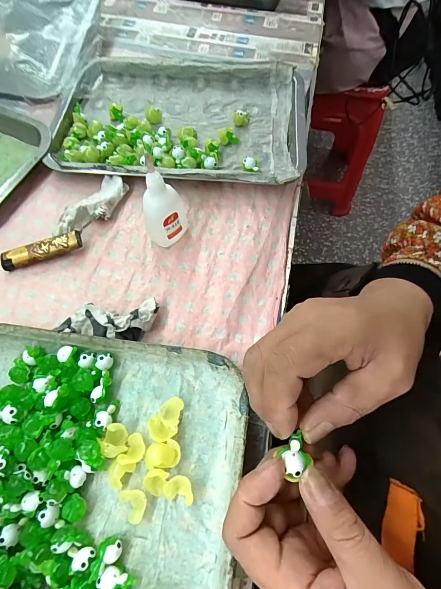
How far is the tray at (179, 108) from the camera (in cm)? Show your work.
Edges: (59, 118), (308, 130)
Actual span ≈ 32.0 cm
Span in pixels = √((308 − 59)² + (130 − 118)²) = 249 px
Focal length ≈ 320 px
Distance from the camera = focal length × actual span / span in pixels = 320 × 32.0 / 249 = 41.1 cm
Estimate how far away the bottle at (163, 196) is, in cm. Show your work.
Edges: (150, 155), (157, 245)
Actual span ≈ 8.6 cm
Span in pixels = √((157 − 150)² + (245 − 155)²) = 90 px
Distance from the camera = focal length × actual span / span in pixels = 320 × 8.6 / 90 = 30.6 cm
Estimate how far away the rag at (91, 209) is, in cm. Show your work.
Edges: (54, 235), (122, 179)
Actual span ≈ 9.8 cm
Span in pixels = √((122 − 54)² + (235 − 179)²) = 88 px
Distance from the camera = focal length × actual span / span in pixels = 320 × 9.8 / 88 = 35.6 cm
